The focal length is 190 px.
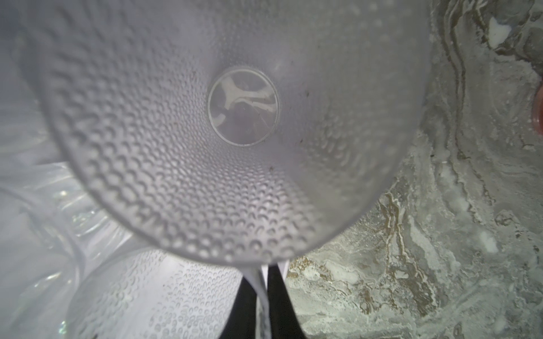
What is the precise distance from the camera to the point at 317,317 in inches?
7.19

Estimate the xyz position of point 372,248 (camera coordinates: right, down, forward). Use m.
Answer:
(0.100, 0.071, 0.175)

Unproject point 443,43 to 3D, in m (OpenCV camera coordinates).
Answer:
(0.139, -0.088, 0.147)

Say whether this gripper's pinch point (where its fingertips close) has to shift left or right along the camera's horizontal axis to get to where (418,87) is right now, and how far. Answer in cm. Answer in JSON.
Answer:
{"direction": "right", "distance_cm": 11.1}

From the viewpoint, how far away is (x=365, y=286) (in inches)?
7.20

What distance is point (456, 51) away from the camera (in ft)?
0.490

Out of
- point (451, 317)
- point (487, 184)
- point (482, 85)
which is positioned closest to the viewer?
point (482, 85)

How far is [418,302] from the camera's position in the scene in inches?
7.72

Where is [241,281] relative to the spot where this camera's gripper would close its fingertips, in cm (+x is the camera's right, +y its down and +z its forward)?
(-1.0, -0.6, -1.6)

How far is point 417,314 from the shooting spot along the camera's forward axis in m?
0.200

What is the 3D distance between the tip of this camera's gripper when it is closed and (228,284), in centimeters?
6.1

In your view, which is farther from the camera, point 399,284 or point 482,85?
point 399,284

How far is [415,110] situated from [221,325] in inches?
6.52

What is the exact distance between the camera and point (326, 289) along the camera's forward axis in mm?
177

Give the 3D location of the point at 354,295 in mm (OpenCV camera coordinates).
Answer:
(88, 116, 183)

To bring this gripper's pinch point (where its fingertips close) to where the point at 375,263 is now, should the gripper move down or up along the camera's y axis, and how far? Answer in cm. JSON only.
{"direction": "down", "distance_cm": 3.5}

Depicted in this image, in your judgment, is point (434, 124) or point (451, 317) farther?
point (451, 317)

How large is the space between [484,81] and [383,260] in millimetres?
166

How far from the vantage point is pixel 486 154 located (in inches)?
6.76

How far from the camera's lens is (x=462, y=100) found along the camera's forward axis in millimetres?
158

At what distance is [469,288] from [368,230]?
0.145m

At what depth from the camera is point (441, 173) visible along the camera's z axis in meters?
0.169

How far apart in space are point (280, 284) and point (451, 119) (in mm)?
195

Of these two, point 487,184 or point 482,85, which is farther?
point 487,184

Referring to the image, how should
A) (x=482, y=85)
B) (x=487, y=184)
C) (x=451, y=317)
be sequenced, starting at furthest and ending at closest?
(x=451, y=317)
(x=487, y=184)
(x=482, y=85)

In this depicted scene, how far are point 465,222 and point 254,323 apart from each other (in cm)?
23.3

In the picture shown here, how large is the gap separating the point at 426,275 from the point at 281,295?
20.9cm
